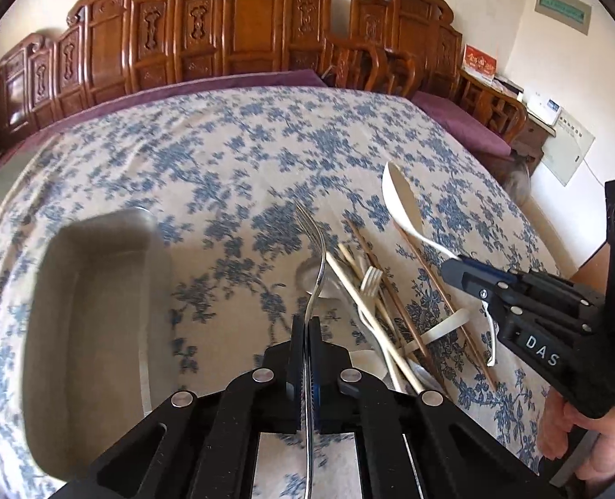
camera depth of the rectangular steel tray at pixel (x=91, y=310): 6.7 in.
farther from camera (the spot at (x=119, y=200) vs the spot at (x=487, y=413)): The spot at (x=119, y=200).
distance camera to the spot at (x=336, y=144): 14.5 in.
